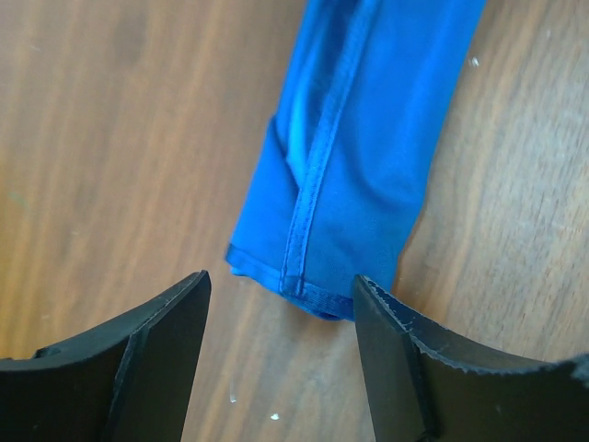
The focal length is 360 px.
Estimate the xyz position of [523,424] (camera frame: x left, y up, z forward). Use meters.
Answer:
(-0.028, -0.025, 0.044)

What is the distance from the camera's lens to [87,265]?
0.241m

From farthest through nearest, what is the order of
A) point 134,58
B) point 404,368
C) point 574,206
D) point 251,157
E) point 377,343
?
1. point 134,58
2. point 251,157
3. point 574,206
4. point 377,343
5. point 404,368

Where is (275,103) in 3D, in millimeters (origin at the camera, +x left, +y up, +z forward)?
(14, 67, 199)

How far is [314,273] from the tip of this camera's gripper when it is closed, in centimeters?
1.7

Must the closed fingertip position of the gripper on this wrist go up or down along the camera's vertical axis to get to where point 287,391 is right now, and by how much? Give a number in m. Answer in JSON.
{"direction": "down", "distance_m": 0.064}

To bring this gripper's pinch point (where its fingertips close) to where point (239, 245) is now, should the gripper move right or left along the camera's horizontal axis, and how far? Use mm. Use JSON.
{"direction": "left", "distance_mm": 21}

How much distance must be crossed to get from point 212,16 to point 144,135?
85 mm

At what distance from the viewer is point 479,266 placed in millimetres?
160

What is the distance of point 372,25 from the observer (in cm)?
17.1

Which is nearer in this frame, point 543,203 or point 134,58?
point 543,203

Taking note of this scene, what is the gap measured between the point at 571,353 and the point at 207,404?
0.183 meters

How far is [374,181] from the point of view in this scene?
163 mm

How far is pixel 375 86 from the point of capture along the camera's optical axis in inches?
6.57

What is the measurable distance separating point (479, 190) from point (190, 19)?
0.196m

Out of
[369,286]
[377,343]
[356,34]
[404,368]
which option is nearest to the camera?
[404,368]

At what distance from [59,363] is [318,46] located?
16.9 cm

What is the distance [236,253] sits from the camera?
6.91 inches

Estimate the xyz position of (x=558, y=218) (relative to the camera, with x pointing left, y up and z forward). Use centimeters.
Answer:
(-11.0, 0.2, 15.1)

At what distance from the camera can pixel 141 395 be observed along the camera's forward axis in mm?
83

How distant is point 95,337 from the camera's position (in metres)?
0.081

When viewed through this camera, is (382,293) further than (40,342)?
No

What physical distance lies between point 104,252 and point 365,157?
183 millimetres

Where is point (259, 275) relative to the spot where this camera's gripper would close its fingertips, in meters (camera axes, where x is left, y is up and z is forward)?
(0.011, 0.000, 0.019)

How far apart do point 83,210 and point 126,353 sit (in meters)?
0.207

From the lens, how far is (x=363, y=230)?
162 millimetres
